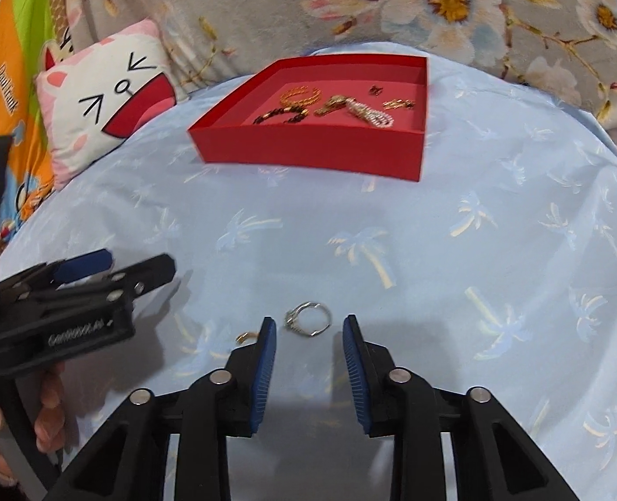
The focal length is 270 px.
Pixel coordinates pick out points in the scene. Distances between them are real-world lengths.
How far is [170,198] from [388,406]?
0.268 meters

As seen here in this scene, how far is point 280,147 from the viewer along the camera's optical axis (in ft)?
0.778

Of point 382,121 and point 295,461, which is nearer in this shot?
point 295,461

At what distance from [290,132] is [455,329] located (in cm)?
19.5

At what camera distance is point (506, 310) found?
0.409 feet

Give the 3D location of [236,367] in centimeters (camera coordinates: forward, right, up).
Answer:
(8.3, -2.4, -3.9)

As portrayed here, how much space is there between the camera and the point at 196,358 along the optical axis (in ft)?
0.445

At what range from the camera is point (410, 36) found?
1.100 feet

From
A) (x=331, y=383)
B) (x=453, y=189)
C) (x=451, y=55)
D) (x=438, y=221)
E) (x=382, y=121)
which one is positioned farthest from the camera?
(x=451, y=55)

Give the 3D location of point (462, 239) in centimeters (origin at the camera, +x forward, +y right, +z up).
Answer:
(16.5, 10.6, 0.8)

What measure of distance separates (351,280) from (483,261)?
0.295 feet

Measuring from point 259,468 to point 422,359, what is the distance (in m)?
0.095

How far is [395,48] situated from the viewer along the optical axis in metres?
0.351

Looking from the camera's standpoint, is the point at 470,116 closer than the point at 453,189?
No

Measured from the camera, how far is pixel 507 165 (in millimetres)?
210

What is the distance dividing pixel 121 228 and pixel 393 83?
407 millimetres

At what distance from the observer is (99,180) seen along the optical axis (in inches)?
13.78

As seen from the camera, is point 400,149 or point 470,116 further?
point 470,116

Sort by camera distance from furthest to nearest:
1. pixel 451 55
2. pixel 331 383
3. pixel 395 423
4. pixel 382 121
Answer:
pixel 451 55 > pixel 382 121 > pixel 331 383 > pixel 395 423

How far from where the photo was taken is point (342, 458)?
9.3cm

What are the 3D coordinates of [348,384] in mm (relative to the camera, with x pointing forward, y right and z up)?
(117, 19, -64)

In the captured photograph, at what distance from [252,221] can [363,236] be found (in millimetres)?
85

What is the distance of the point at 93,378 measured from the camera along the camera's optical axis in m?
0.128
